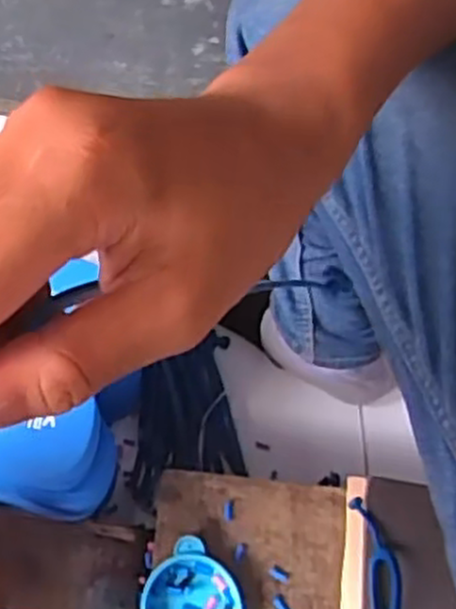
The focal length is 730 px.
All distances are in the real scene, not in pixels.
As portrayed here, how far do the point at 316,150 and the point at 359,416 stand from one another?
54.6 cm

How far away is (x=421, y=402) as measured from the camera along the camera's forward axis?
48.5 centimetres

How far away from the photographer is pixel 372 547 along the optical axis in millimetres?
582

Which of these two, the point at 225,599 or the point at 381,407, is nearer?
the point at 225,599

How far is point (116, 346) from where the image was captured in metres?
0.175

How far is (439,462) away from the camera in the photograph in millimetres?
500

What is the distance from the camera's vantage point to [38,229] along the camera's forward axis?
149 millimetres

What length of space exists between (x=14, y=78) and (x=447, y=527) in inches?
23.85

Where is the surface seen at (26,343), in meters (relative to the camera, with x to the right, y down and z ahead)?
(-0.046, 0.009, 0.167)

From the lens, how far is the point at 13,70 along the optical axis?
0.774 metres

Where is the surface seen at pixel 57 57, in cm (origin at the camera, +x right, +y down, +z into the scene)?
(-18.9, -27.2, 76.1)

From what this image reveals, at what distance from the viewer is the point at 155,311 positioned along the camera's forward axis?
0.179 m

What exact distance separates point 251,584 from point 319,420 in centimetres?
18.0

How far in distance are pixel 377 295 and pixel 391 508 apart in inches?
8.71

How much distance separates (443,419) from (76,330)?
0.345 m

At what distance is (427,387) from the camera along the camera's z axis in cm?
47.1

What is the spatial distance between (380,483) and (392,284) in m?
0.229

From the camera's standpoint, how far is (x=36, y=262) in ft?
0.494

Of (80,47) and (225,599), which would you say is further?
(80,47)

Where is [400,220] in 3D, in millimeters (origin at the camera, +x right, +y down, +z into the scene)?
(92, -48, 410)
